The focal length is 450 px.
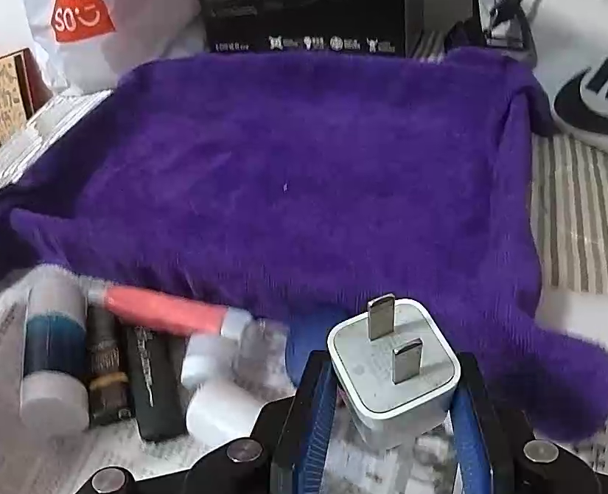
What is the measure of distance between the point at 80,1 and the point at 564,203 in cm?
43.8

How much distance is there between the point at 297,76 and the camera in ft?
1.10

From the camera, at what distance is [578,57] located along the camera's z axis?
21.9cm

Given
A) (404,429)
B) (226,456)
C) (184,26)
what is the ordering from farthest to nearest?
(184,26) > (404,429) > (226,456)

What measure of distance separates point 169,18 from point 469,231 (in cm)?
37.0

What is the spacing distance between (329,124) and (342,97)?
2.8 centimetres

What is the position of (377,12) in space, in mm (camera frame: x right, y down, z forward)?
(57, -204, 353)

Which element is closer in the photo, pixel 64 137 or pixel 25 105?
pixel 64 137

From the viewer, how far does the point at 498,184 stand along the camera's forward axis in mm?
216

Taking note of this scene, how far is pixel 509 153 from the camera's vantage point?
0.22 m

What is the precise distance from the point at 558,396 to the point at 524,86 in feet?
0.65

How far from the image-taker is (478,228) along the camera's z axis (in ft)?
0.73

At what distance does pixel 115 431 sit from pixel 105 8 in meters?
0.36

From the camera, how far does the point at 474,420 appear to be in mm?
79

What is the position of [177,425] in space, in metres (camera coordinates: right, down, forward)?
(-0.056, 0.074, 0.176)

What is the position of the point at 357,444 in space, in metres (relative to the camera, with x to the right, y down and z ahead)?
(0.019, 0.078, 0.166)

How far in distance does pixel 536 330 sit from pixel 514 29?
0.21 meters

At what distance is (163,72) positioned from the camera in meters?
0.38

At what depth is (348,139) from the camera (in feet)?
0.97

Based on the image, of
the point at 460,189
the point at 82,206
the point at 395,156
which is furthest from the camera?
the point at 82,206

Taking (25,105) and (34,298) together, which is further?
(25,105)

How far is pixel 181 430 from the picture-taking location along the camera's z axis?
0.18m

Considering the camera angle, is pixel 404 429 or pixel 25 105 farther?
pixel 25 105
